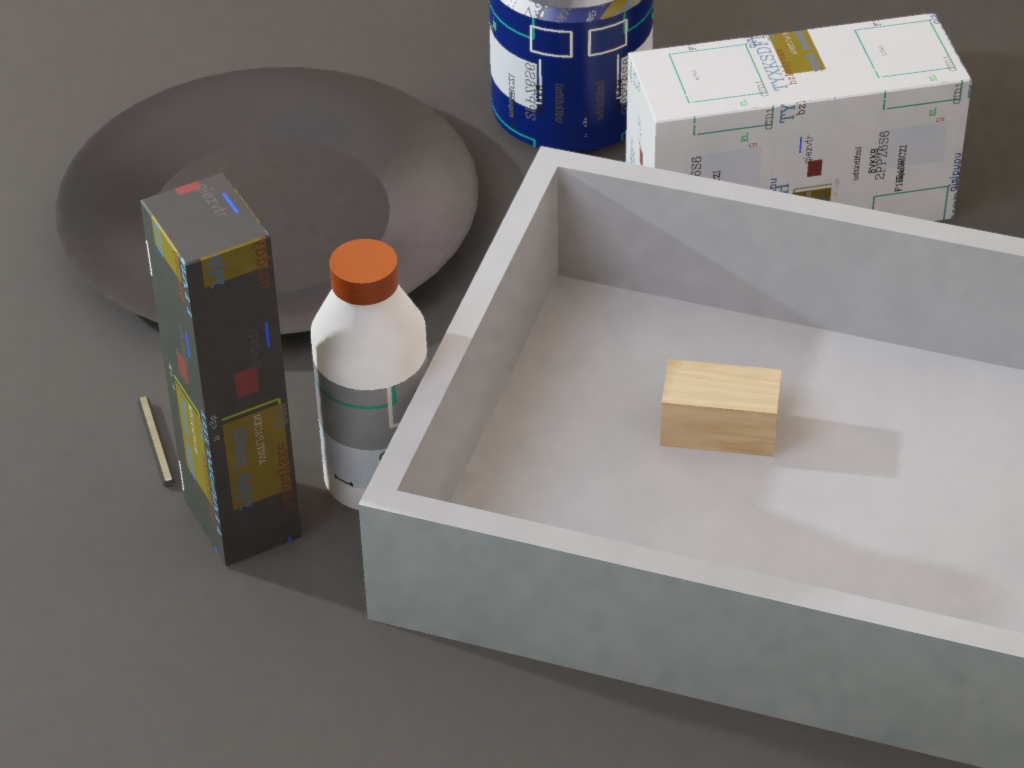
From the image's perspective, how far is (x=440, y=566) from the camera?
1112 mm

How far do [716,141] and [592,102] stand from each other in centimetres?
10.7

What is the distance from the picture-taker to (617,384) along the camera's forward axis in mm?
1257

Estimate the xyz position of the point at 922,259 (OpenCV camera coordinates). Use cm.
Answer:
(19.9, -6.0, 123.4)

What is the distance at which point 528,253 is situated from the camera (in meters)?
1.247

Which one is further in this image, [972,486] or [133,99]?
[133,99]

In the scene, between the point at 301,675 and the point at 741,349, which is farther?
the point at 741,349

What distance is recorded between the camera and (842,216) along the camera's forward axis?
1236mm

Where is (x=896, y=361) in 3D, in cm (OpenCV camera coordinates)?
(19.1, -1.1, 126.7)

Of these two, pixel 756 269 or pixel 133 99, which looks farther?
pixel 133 99

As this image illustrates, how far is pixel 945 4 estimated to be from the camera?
4.891ft

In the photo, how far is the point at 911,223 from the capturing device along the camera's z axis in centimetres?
123.2

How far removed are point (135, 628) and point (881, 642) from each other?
337 mm

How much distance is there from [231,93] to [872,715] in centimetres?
54.2

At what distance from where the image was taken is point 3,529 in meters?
1.196

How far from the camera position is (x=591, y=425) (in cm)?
123.7

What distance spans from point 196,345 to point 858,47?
0.416 m
